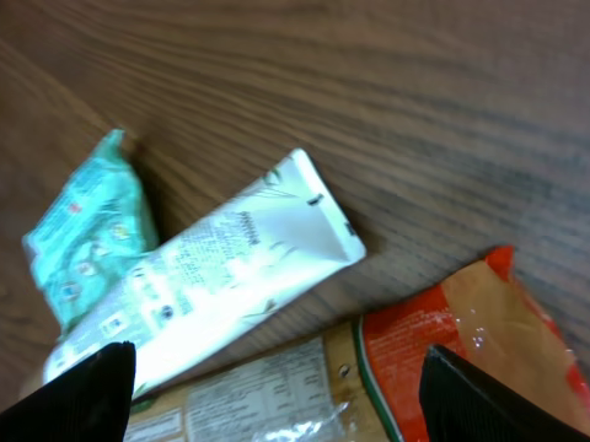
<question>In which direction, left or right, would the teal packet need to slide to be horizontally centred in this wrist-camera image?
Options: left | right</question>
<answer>right</answer>
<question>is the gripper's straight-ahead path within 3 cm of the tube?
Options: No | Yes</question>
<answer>Yes</answer>
